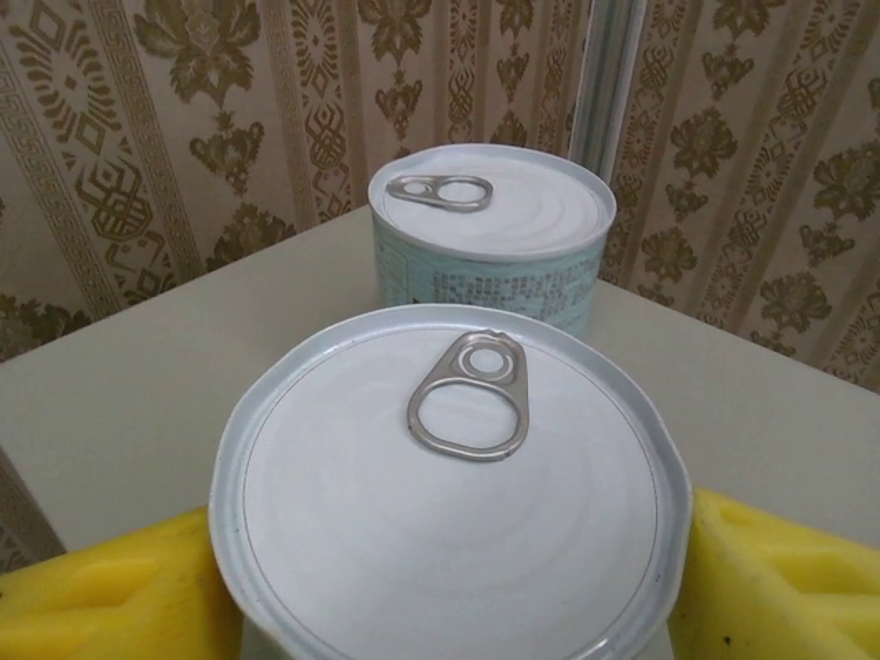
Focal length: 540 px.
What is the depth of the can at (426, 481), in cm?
8.4
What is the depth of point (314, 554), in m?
0.078
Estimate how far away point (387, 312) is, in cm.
11.6
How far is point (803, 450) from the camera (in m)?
0.166
